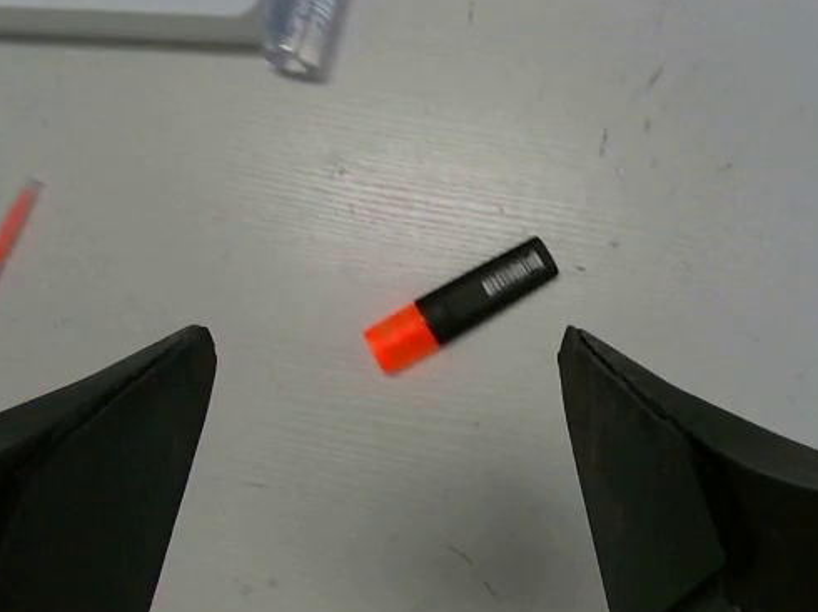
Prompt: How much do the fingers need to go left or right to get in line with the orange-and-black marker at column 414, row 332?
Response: 0.7cm right

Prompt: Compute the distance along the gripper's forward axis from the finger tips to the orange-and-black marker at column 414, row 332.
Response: 10.6cm

